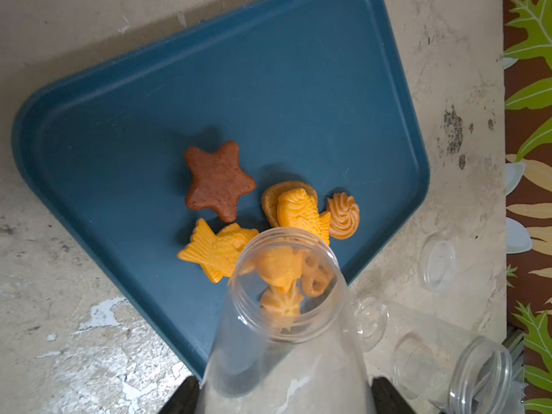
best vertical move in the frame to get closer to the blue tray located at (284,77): up
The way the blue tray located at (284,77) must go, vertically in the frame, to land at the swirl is down.
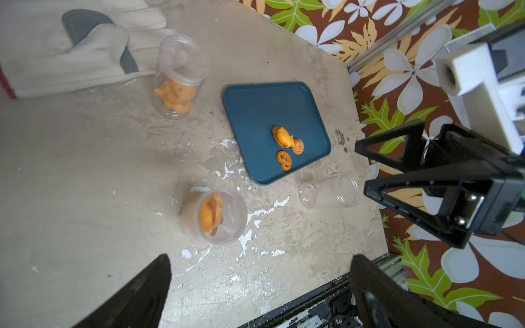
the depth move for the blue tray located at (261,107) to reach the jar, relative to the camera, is closer
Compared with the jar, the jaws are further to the right in the image.
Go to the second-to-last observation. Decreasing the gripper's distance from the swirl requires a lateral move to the right.
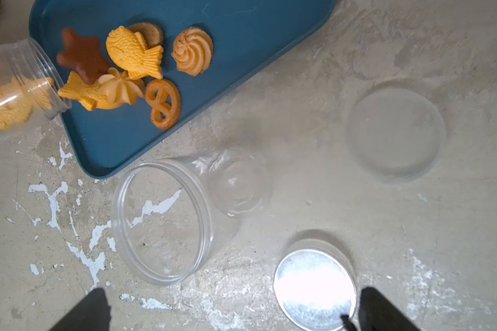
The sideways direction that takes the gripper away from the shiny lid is left.
